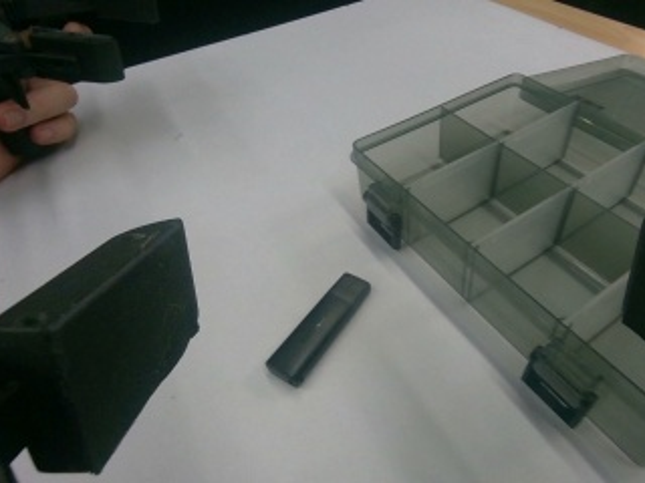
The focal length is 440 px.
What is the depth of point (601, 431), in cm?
16.6
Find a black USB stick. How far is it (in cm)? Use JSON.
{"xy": [291, 363], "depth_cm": 18.9}
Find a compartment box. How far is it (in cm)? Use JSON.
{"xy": [517, 180], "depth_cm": 23.7}
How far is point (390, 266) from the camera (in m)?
0.233
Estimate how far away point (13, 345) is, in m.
0.053
